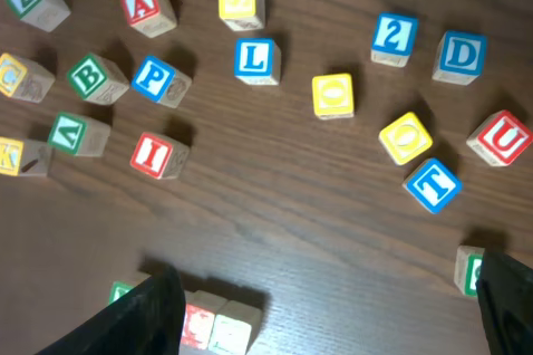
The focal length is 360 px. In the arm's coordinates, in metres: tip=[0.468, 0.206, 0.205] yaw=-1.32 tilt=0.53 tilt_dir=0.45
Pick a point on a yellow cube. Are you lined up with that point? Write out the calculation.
Yellow cube: pixel (406, 140)
Spot straight below the gripper: (351, 221)
Gap right in the picture ≈ 0.043 m
Gap up in the picture ≈ 0.062 m
Picture right, in the arm's axes = (cos(yaw), sin(yaw)) = (cos(-1.32), sin(-1.32)) = (0.248, -0.969)
Picture up, in the arm's axes = (-sin(yaw), cos(yaw)) = (0.969, 0.248)
Move = gap right × picture right + gap up × picture up = 0.043 × (0.248, -0.969) + 0.062 × (0.969, 0.248) = (0.071, -0.026) m
Goal = tip + move = (0.468, 0.206) + (0.071, -0.026) = (0.539, 0.180) m
Length of the move = √(0.071² + (-0.026)²) = 0.076 m
Lined up (within 0.02 m)? 0.076 ≥ 0.02, so no
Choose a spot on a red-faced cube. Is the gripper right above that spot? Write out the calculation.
Red-faced cube: pixel (500, 140)
Spot straight below the gripper: (351, 221)
Gap right in the picture ≈ 0.109 m
Gap up in the picture ≈ 0.062 m
Picture right, in the arm's axes = (cos(yaw), sin(yaw)) = (cos(-1.32), sin(-1.32)) = (0.248, -0.969)
Picture up, in the arm's axes = (-sin(yaw), cos(yaw)) = (0.969, 0.248)
Move = gap right × picture right + gap up × picture up = 0.109 × (0.248, -0.969) + 0.062 × (0.969, 0.248) = (0.087, -0.090) m
Goal = tip + move = (0.468, 0.206) + (0.087, -0.090) = (0.555, 0.116) m
Length of the move = √(0.087² + (-0.090)²) = 0.125 m
Lined up (within 0.02 m)? 0.125 ≥ 0.02, so no
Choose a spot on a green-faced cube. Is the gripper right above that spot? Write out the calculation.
Green-faced cube: pixel (98, 82)
Spot straight below the gripper: (351, 221)
Gap right in the picture ≈ -0.210 m
Gap up in the picture ≈ 0.116 m
Picture right, in the arm's axes = (cos(yaw), sin(yaw)) = (cos(-1.32), sin(-1.32)) = (0.248, -0.969)
Picture up, in the arm's axes = (-sin(yaw), cos(yaw)) = (0.969, 0.248)
Move = gap right × picture right + gap up × picture up = -0.210 × (0.248, -0.969) + 0.116 × (0.969, 0.248) = (0.060, 0.232) m
Goal = tip + move = (0.468, 0.206) + (0.060, 0.232) = (0.528, 0.438) m
Length of the move = √(0.060² + 0.232²) = 0.240 m
Lined up (within 0.02 m)? 0.240 ≥ 0.02, so no
